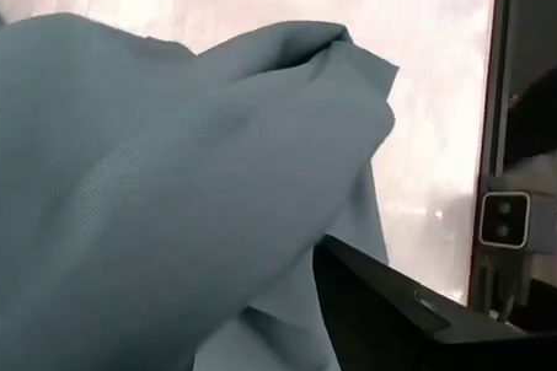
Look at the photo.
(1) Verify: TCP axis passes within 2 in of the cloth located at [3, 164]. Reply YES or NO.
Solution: NO.
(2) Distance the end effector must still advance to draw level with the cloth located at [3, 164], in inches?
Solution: That'd be 3.3 in.
